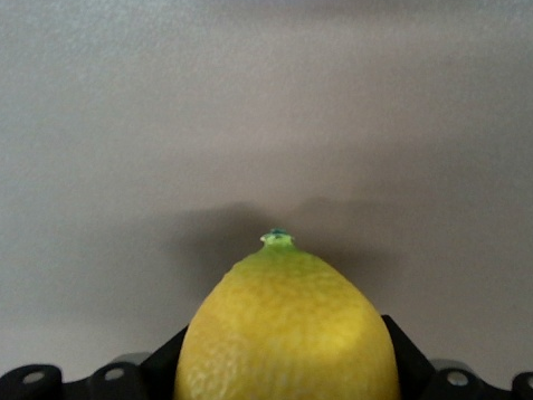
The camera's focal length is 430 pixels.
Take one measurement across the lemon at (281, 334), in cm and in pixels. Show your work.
Actual span ~ 5.3 cm
Edge pixels: (186, 334), (388, 334)
Span in pixels = 388 - 186 = 202 px
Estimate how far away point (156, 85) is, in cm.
13.1
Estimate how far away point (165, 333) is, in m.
0.173
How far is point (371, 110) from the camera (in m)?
0.135
